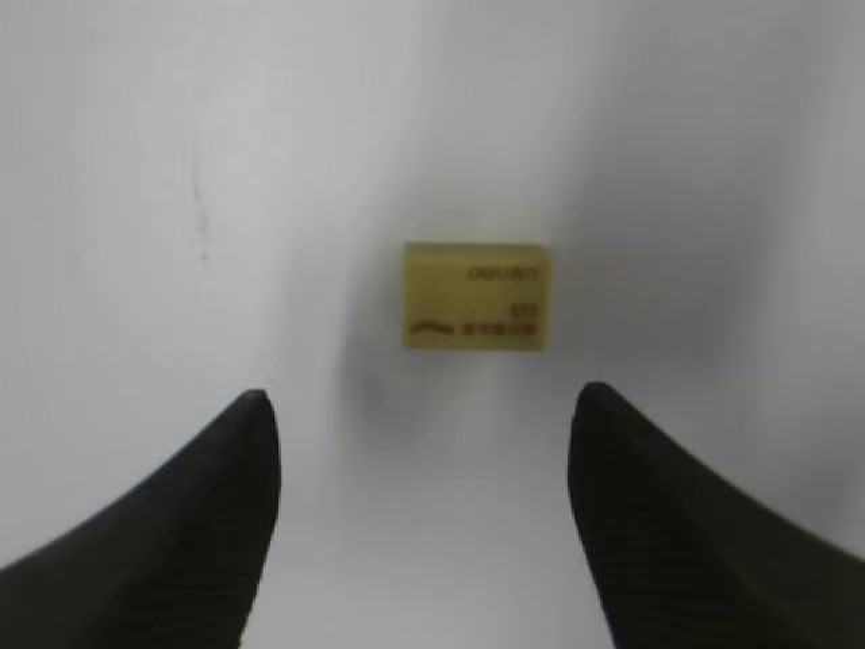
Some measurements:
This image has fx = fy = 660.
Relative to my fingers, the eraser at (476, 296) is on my right.
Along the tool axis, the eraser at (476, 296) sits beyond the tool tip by 0.9in.
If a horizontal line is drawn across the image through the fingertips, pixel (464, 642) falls below it.
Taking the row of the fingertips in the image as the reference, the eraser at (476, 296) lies above it.
